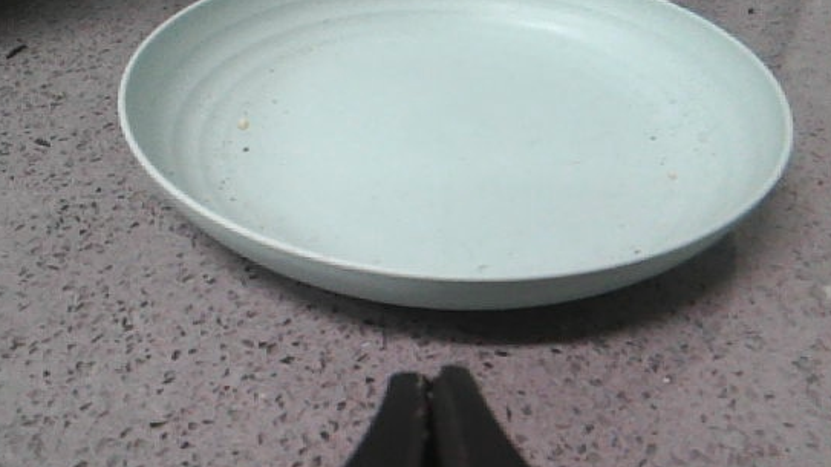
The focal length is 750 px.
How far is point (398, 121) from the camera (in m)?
0.262
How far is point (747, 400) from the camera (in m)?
0.175
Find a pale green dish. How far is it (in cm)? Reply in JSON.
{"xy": [447, 124], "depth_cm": 26.2}
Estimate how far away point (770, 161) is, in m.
0.209
